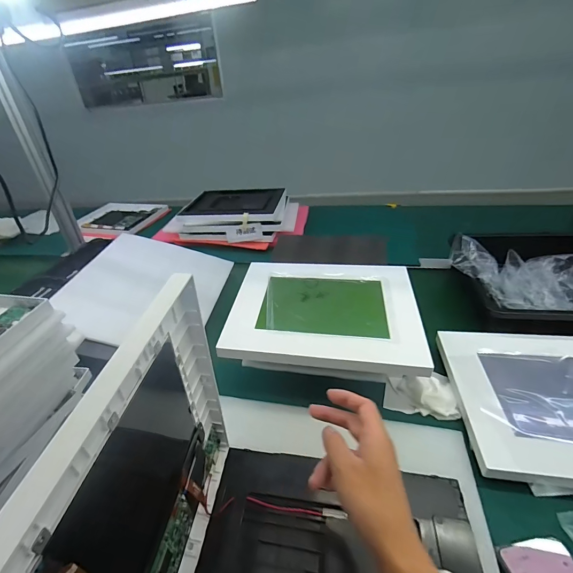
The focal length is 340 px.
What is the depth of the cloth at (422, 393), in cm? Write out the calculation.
Edges: (383, 401), (459, 409)
Actual span ≈ 12.0 cm
Span in pixels = √((459 − 383)² + (409 − 401)²) = 76 px
Distance from the camera = focal length × actual span ÷ span in pixels = 340 × 12.0 ÷ 76 = 53.7 cm
